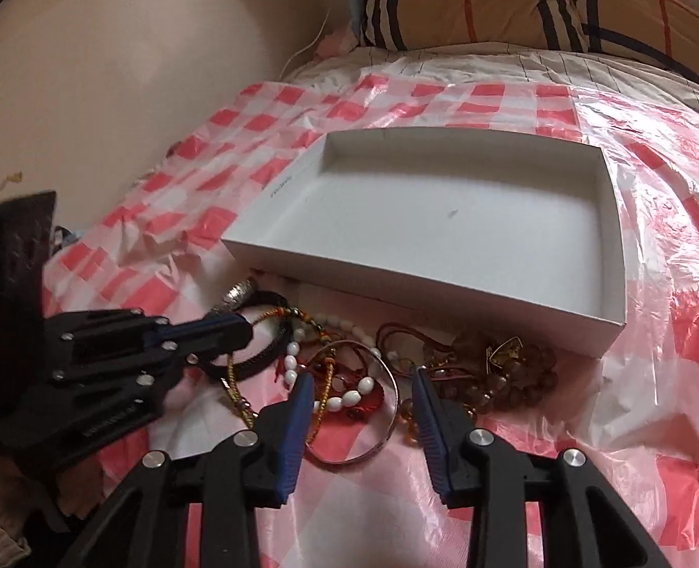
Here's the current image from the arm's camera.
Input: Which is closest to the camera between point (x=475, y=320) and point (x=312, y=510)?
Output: point (x=312, y=510)
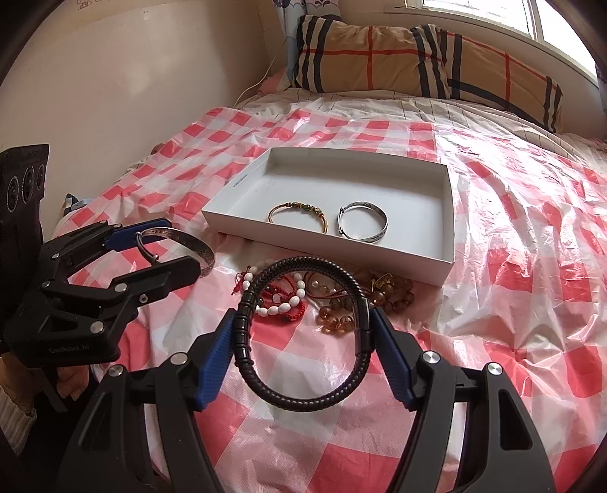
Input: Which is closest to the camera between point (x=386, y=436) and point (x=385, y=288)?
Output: point (x=386, y=436)
